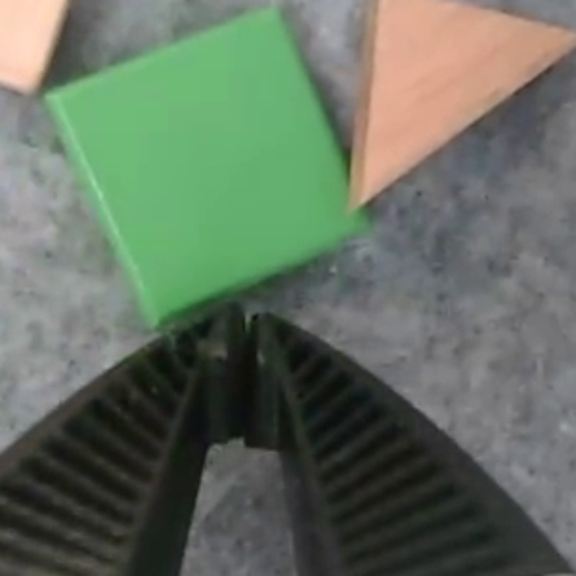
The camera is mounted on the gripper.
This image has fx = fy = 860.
Operator: Given a 78 mm finger opening, is the green square narrow enough?
A: No B: Yes
Robot: B
Operator: Relative to where the green square is in the frame, is the tan triangle up or down?
A: down B: up
Robot: B
Operator: Toward which side of the frame must the green square be moved to get to the tan triangle? Pick left or right.
A: right B: left
Robot: A
